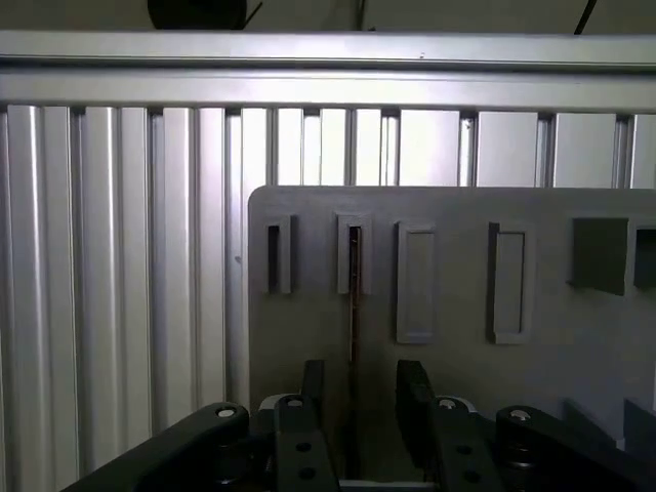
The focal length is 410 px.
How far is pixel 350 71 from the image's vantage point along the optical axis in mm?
203

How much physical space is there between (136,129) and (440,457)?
201mm

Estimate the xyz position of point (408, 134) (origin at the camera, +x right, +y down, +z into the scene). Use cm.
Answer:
(4.0, -5.8, 20.3)

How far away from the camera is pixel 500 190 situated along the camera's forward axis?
19.7 centimetres

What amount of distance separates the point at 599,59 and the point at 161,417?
0.291 metres

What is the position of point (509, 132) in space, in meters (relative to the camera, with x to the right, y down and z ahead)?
(0.091, -0.059, 0.203)

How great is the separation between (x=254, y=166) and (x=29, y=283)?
13.4 cm

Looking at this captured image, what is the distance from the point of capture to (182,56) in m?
0.201

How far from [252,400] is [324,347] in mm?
46

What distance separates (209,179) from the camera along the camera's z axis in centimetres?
20.7

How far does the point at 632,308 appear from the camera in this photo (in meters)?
0.202

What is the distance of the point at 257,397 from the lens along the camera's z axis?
8.12 inches

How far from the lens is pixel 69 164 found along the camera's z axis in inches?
8.12

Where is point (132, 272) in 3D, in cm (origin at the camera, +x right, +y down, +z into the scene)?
(-10.2, 1.1, 21.0)

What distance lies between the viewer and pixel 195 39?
201 millimetres

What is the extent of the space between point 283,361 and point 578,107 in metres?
0.196

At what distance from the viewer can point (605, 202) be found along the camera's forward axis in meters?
0.198

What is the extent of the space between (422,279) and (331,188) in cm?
6.2
